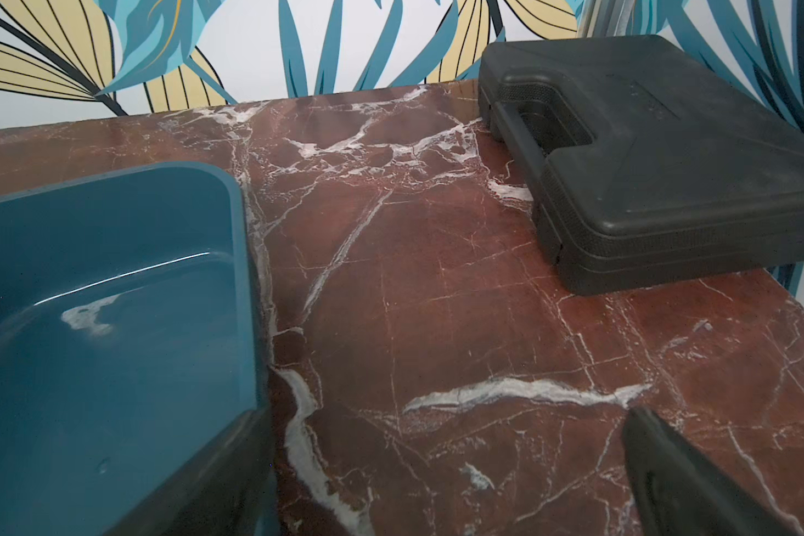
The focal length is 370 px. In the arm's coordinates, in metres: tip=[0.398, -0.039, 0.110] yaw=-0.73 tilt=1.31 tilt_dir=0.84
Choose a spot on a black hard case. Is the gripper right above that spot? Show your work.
Black hard case: at (679, 184)
Going straight down, the gripper lands at: (443, 521)
Offset right in the image ≈ 0.131 m
Offset up in the image ≈ 0.131 m
Image right, in the arm's axes = (cos(yaw), sin(yaw)) = (cos(-0.73), sin(-0.73)) = (0.745, -0.667)
Image up, in the arm's axes = (-sin(yaw), cos(yaw)) = (0.667, 0.745)
Move = offset right · image right + offset up · image up = 0.131 · (0.745, -0.667) + 0.131 · (0.667, 0.745) = (0.185, 0.010) m
New position = tip + move = (0.398, -0.039) + (0.185, 0.010) = (0.583, -0.029) m
Distance to move = √(0.185² + 0.010²) = 0.185 m
Lined up (within 0.02 m)? 0.185 ≥ 0.02, so no
